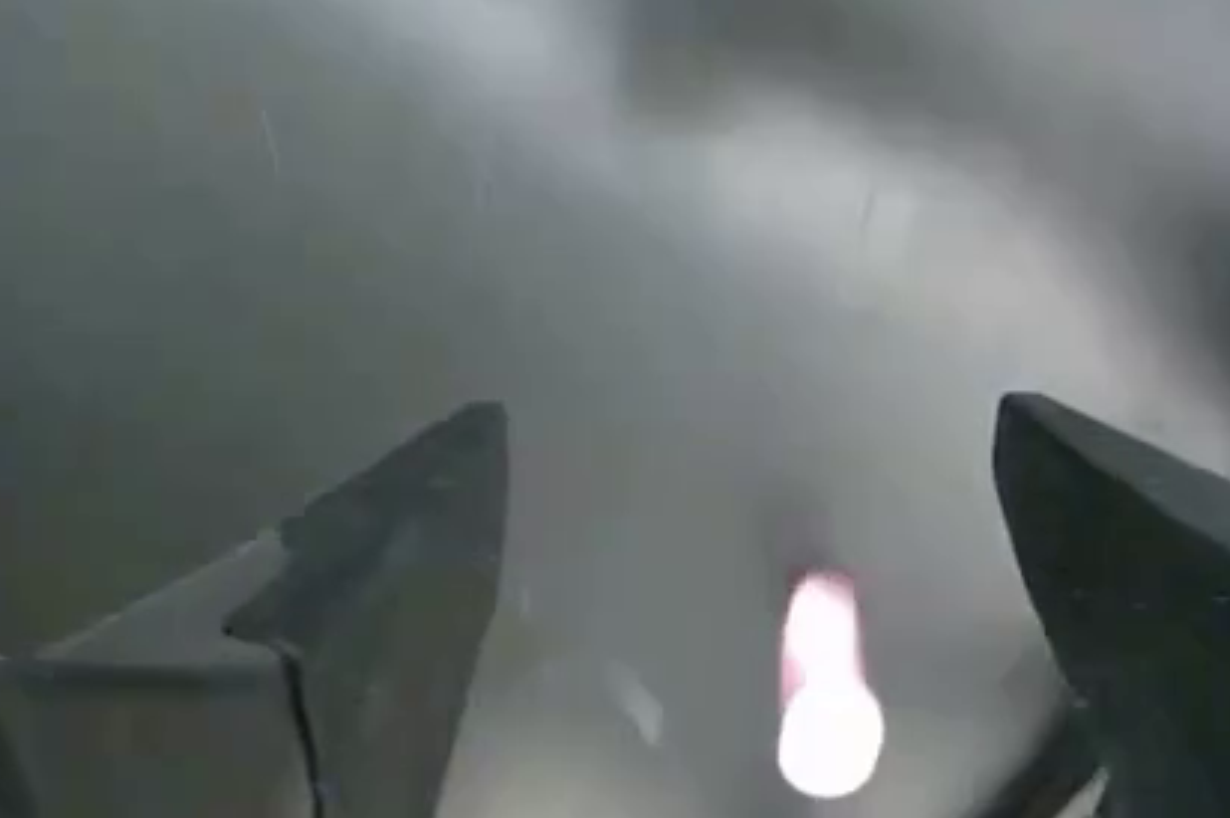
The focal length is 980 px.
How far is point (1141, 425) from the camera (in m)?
0.298
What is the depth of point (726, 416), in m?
0.317
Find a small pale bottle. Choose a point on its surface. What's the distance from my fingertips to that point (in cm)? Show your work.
Where the fingertips would meet: at (777, 448), depth ~ 10.9 cm
Small pale bottle: at (825, 685), depth ~ 28.5 cm
Forward = object depth - fingertip depth = 28.5 - 10.9 = 17.6 cm
Right of the fingertips ~ 3.2 cm
Down from the fingertips ~ 10.0 cm
Total distance = sqrt(forward**2 + right**2 + down**2) = sqrt(17.6**2 + 3.2**2 + 10.0**2) = 20.5 cm
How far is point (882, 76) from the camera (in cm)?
27.9
